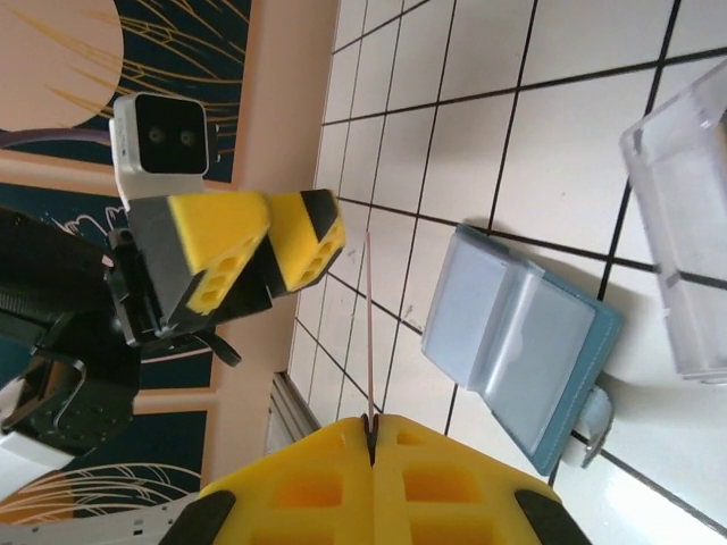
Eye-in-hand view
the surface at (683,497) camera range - 201 mm
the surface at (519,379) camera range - 281 mm
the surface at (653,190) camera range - 221 mm
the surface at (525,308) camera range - 283 mm
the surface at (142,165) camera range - 233 mm
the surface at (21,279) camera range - 245 mm
